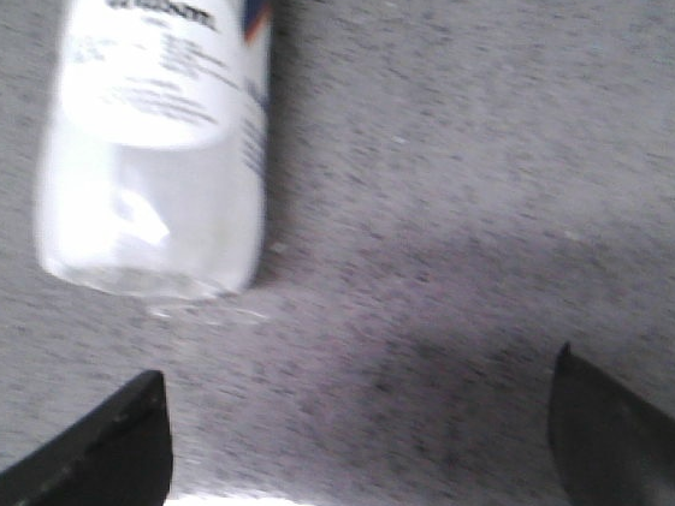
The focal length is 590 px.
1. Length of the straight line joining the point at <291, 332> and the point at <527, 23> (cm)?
17.8 cm
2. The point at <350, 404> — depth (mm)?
233 mm
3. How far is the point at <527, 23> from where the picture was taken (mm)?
273 mm
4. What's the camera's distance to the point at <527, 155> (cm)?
25.5 cm
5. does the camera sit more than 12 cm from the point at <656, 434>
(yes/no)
no
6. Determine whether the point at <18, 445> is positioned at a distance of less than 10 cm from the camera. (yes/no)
no
